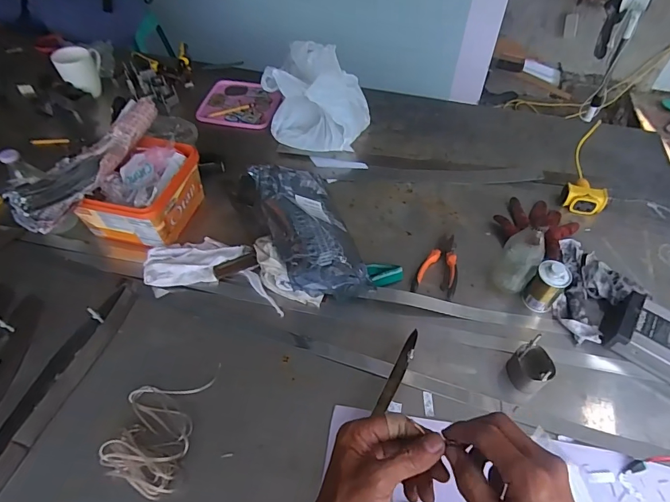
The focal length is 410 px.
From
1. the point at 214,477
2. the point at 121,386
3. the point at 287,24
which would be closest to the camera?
the point at 214,477

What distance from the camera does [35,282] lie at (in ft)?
2.562

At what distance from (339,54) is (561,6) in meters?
1.279

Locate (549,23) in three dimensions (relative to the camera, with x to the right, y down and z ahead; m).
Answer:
(1.212, -1.282, 2.221)

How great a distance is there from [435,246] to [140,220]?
21.42 inches

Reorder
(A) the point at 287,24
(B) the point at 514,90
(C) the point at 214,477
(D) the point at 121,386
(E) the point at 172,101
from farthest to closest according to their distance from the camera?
1. (B) the point at 514,90
2. (A) the point at 287,24
3. (E) the point at 172,101
4. (D) the point at 121,386
5. (C) the point at 214,477

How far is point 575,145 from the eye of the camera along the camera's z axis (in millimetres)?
1004

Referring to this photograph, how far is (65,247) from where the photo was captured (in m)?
0.845

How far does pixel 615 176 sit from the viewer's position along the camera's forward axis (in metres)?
0.975

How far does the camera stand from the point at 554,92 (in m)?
2.382

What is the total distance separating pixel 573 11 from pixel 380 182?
6.660 feet

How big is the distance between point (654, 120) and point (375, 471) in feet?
9.143

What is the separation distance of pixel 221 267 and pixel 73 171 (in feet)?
0.948

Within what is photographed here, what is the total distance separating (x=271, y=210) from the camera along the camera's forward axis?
80.2cm

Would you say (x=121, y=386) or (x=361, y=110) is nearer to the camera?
(x=121, y=386)

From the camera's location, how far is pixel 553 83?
2237mm

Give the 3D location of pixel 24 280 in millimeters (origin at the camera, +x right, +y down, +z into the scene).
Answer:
(-545, 52, 775)

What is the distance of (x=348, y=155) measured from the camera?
0.981 m

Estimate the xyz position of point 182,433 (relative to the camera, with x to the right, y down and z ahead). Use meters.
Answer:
(-0.214, 0.260, 0.604)

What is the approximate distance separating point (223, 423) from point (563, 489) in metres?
0.482

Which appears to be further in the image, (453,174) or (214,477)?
(453,174)

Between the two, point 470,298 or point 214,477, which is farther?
point 470,298

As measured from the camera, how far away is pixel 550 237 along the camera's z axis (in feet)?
2.628
